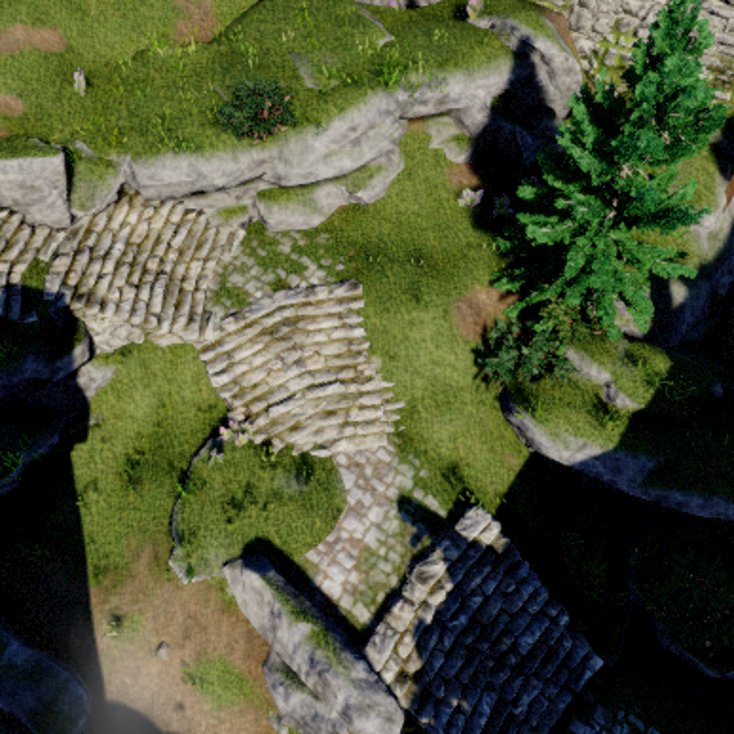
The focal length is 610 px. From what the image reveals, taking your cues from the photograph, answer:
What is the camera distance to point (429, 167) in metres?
16.2

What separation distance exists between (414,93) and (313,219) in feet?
13.5

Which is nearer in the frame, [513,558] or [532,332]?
[513,558]

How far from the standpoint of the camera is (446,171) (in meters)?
16.3

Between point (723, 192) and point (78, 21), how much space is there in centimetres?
1829

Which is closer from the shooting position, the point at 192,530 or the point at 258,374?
the point at 192,530

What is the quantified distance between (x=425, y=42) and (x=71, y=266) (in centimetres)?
1088

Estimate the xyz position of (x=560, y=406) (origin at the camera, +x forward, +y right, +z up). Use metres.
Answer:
(14.92, 4.35, -0.79)

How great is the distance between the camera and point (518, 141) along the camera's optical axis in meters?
16.1

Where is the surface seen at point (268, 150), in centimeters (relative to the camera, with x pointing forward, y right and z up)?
(1463, -252, 552)

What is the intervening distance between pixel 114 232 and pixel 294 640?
1007 cm

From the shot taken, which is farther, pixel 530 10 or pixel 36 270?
pixel 530 10

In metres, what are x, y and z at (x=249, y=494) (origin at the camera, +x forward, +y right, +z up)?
(13.99, -2.72, -2.78)

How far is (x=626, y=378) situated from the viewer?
1505 centimetres

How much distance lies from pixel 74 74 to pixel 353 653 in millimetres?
14915

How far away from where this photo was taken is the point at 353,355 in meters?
15.0

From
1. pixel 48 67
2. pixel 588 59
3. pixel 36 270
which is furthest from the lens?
pixel 588 59

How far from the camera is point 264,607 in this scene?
12.6 metres

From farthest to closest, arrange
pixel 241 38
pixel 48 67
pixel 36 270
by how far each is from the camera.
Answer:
pixel 241 38 → pixel 48 67 → pixel 36 270

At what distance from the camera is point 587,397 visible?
15061 millimetres

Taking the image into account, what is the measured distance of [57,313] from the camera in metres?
13.0

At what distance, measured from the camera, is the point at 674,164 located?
12.9m

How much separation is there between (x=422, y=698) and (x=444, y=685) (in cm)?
52
